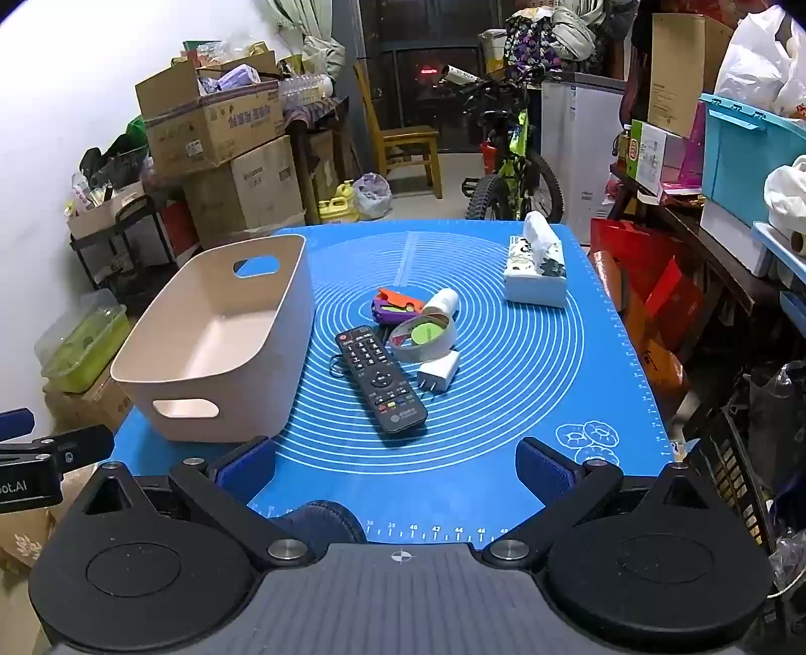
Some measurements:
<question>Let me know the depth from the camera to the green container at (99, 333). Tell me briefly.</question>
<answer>The green container at (99, 333) sits 886 millimeters from the camera.</answer>
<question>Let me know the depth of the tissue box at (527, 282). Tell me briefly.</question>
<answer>The tissue box at (527, 282) sits 507 millimeters from the camera.</answer>
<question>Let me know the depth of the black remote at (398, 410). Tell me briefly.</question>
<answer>The black remote at (398, 410) sits 381 millimeters from the camera.</answer>
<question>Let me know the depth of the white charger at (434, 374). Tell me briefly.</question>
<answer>The white charger at (434, 374) sits 412 millimeters from the camera.</answer>
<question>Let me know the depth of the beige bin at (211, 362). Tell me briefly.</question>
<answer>The beige bin at (211, 362) sits 498 millimeters from the camera.</answer>
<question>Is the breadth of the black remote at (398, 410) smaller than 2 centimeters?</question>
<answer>no</answer>
